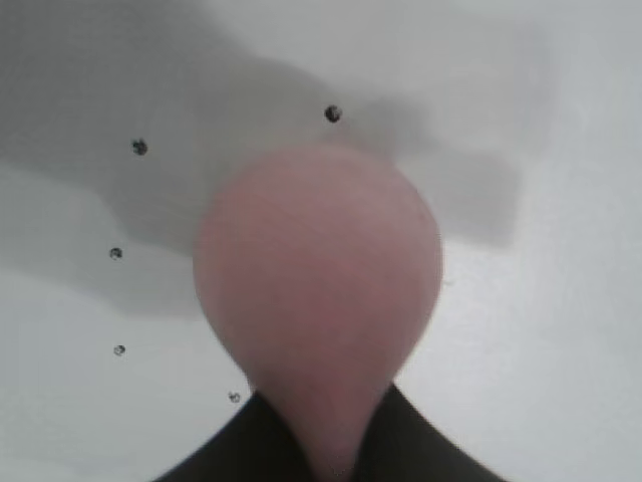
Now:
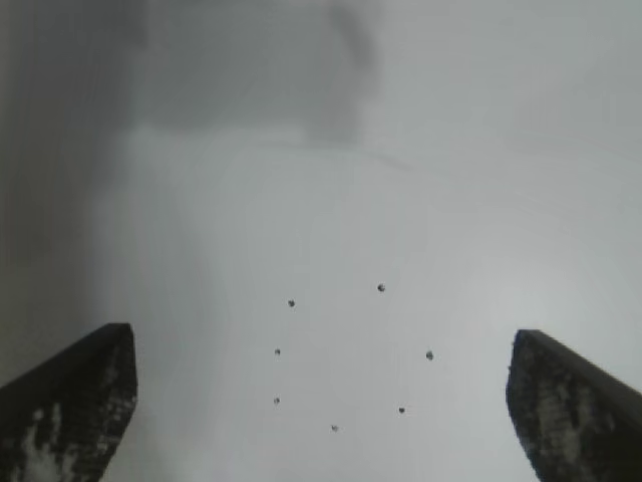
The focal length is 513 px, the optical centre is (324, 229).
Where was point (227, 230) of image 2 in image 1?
out of view
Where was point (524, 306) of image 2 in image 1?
[600, 137]
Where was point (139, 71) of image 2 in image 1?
out of view
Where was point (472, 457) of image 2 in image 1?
[478, 415]
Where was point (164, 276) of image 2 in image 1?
out of view
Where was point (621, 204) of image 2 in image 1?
out of view
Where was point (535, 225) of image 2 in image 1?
out of view
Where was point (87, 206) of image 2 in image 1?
out of view
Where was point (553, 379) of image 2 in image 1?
on the gripper
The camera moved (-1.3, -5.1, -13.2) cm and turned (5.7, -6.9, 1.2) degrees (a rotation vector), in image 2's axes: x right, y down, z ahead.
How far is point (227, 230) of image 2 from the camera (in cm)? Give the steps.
Match in image 1: out of view, so can't triangulate
Depth ≈ 26.0 cm
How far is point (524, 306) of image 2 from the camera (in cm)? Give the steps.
Match in image 1: (600, 137)
Lens distortion: small
With the camera's turn undone = (600, 137) rotated by (-5.7, 6.9, -1.2) degrees = (679, 177)
Shift in x = 679 - 524 = 155 px
Pixels from centre = 679 - 324 = 355 px
Depth = (focal length * move right - pixels from centre * move ahead) / shift = (513 * (-1.3) - 355 * (-13.2)) / 155 = (-666.9 - (-4686)) / 155 = 4019.1 / 155 = 25.9 cm
